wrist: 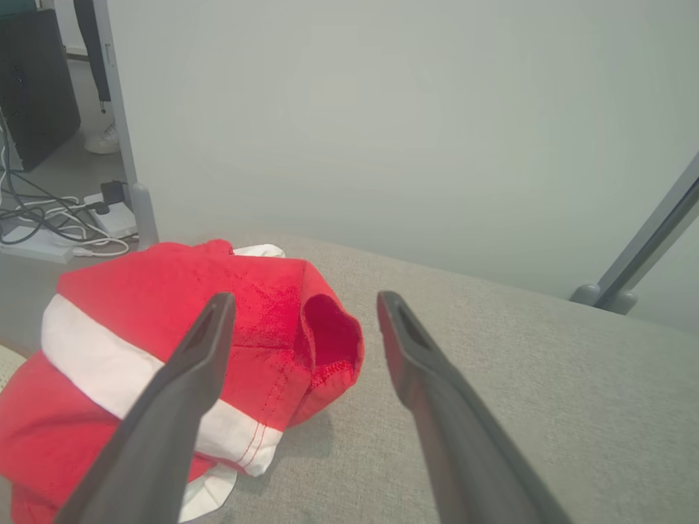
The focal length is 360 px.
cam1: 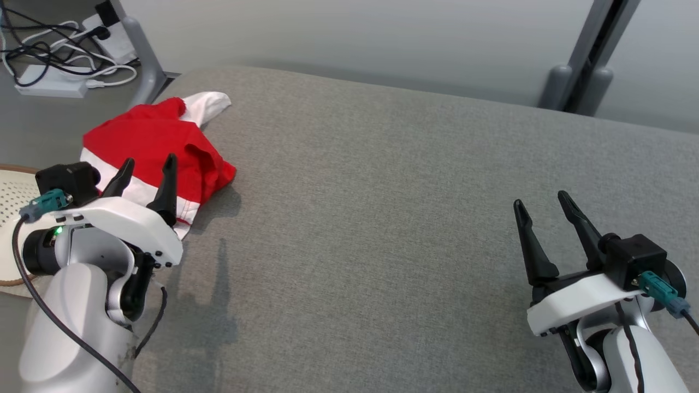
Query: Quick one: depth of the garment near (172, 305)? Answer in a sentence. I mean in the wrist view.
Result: The garment near (172, 305) appears at a camera distance of 20.0 cm.
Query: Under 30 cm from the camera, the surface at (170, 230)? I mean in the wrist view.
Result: no
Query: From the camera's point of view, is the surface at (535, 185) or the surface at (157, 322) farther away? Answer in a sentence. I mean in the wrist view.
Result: Comparing the surface at (535, 185) and the surface at (157, 322), the more distant object is the surface at (535, 185).
